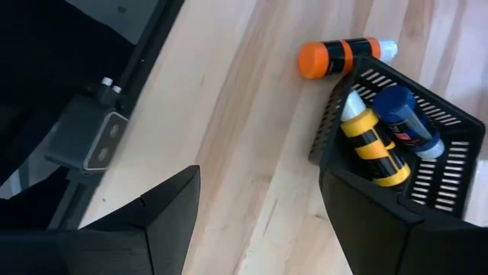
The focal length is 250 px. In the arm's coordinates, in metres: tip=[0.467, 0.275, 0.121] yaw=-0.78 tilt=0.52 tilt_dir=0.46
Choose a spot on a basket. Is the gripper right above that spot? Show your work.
Basket: pixel (438, 183)
Spot straight below the gripper: (229, 174)
Offset right in the image ≈ 0.216 m
Offset up in the image ≈ -0.009 m
Image right, in the arm's axes = (cos(yaw), sin(yaw)) = (cos(-0.78), sin(-0.78)) = (0.711, -0.703)
Image up, in the arm's axes = (-sin(yaw), cos(yaw)) = (0.703, 0.711)
Move = offset right × image right + offset up × image up = 0.216 × (0.711, -0.703) + (-0.009) × (0.703, 0.711) = (0.147, -0.158) m
Goal = tip + move = (0.467, 0.275) + (0.147, -0.158) = (0.614, 0.117) m
Length of the move = √(0.147² + (-0.158)²) = 0.216 m
Lined up (within 0.02 m)? 0.216 ≥ 0.02, so no
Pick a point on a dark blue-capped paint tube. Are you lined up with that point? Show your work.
Dark blue-capped paint tube: pixel (399, 111)
Spot straight below the gripper: (229, 174)
Offset right in the image ≈ 0.147 m
Offset up in the image ≈ 0.056 m
Image right, in the arm's axes = (cos(yaw), sin(yaw)) = (cos(-0.78), sin(-0.78)) = (0.711, -0.703)
Image up, in the arm's axes = (-sin(yaw), cos(yaw)) = (0.703, 0.711)
Move = offset right × image right + offset up × image up = 0.147 × (0.711, -0.703) + 0.056 × (0.703, 0.711) = (0.144, -0.064) m
Goal = tip + move = (0.467, 0.275) + (0.144, -0.064) = (0.611, 0.211) m
Length of the move = √(0.144² + (-0.064)²) = 0.158 m
Lined up (within 0.02 m)? 0.158 ≥ 0.02, so no
